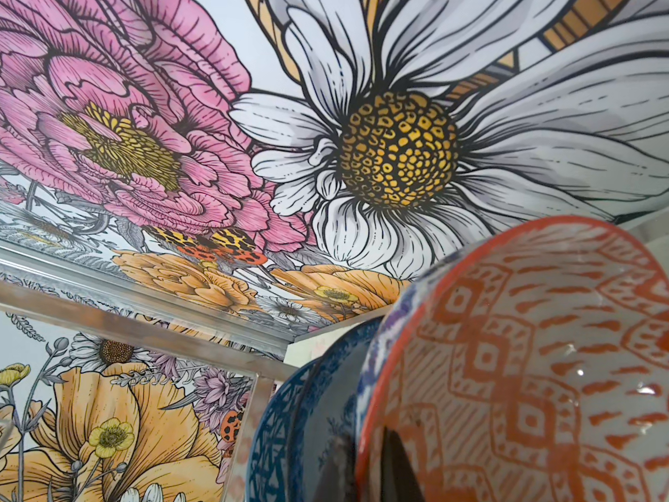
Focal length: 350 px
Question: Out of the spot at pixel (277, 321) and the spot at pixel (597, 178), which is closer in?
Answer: Of the spot at pixel (277, 321) and the spot at pixel (597, 178), the one in front from the camera's view is the spot at pixel (597, 178).

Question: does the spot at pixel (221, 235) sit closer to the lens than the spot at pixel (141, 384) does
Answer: yes

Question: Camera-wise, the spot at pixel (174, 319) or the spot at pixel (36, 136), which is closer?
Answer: Between the spot at pixel (174, 319) and the spot at pixel (36, 136), the lens is nearest to the spot at pixel (36, 136).

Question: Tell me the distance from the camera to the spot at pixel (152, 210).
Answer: The spot at pixel (152, 210) lies at roughly 395 millimetres from the camera.

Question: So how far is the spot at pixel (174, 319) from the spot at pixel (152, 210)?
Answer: The spot at pixel (174, 319) and the spot at pixel (152, 210) sit about 395 millimetres from each other.

